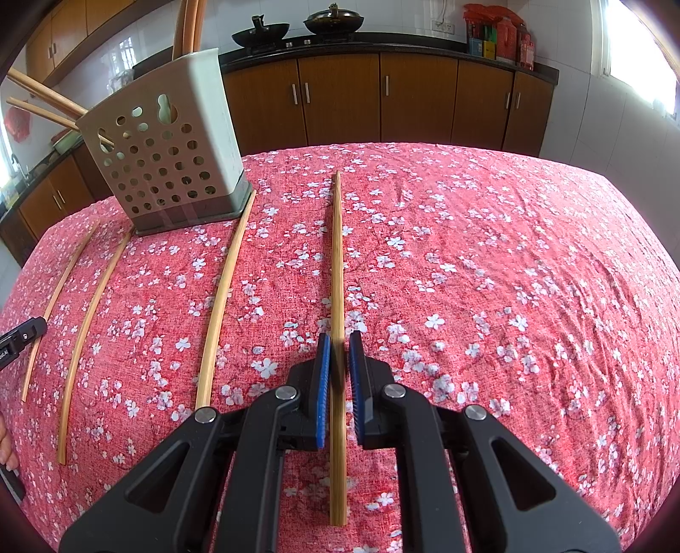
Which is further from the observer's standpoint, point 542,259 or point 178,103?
point 542,259

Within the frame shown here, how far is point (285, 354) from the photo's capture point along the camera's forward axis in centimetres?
13.0

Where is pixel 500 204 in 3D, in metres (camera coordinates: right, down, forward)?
(0.155, -0.069, 0.211)

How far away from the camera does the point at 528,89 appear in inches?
37.15

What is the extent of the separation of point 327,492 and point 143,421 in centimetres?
11.0

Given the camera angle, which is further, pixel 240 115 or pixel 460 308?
pixel 240 115

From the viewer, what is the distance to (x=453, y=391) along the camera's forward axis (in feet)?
0.36

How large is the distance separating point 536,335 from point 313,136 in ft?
4.40

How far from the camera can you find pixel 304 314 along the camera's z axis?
0.479 feet

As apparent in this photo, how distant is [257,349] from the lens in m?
0.13

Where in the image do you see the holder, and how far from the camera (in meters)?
(170,162), 0.162 meters

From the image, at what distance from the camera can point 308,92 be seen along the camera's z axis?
3.324 ft

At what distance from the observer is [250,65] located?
2.822 ft

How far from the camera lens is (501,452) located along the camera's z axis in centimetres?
5.0

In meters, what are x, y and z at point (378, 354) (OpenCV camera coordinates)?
(0.019, 0.039, 0.128)

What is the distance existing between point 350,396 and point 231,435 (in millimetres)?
65

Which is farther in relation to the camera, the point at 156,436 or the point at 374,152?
the point at 374,152

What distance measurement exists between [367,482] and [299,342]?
0.261 ft
